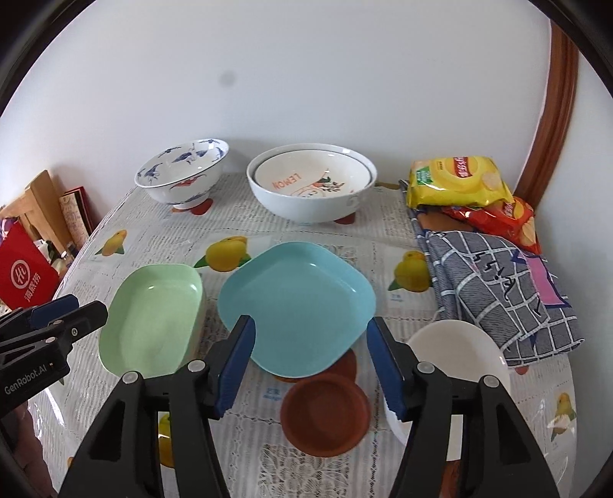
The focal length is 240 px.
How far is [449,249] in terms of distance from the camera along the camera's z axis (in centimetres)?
24.8

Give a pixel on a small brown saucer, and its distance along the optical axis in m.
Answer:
[347, 366], 0.212 m

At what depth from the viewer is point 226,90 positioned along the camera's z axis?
34.2 centimetres

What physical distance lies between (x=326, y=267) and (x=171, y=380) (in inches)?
8.89

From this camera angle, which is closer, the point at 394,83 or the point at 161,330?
the point at 161,330

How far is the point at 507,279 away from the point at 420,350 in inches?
7.63

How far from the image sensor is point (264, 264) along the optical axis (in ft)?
0.897

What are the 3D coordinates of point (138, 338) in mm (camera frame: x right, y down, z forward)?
(-198, 88, 207)

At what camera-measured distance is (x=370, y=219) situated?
36.2 centimetres

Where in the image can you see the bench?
[307,225]

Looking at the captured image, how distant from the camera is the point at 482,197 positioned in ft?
0.943

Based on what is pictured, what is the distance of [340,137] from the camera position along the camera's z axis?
1.336 ft

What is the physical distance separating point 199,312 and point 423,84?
0.499m

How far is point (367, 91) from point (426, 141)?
6.10 inches

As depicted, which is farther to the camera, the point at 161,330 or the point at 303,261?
the point at 303,261

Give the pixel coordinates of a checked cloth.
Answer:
[499, 291]

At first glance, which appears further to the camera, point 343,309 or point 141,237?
point 141,237

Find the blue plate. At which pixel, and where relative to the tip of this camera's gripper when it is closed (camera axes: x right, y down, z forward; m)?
(297,307), offset (-0.017, 0.013, 0.121)

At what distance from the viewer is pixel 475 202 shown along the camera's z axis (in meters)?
0.298

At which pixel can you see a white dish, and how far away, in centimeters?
[460,352], 17.8 centimeters

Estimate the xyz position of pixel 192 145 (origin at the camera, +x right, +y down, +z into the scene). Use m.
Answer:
(-0.244, -0.238, 0.397)

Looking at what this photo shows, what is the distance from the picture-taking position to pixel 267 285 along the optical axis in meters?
0.265

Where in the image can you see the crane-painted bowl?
(183,176)
